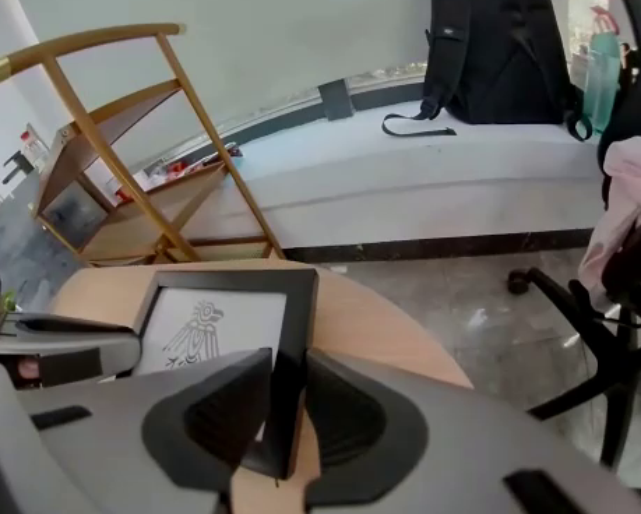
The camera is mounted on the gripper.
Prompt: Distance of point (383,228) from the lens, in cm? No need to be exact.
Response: Maybe 60 cm.

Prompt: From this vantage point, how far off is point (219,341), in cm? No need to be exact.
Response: Roughly 12 cm from the viewpoint.

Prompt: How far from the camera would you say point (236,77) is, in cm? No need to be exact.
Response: 46 cm.

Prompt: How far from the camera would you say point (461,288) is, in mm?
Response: 605 mm, roughly.

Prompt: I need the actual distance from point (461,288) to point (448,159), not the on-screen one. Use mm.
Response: My estimate is 396 mm.

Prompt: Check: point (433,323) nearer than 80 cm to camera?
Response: yes

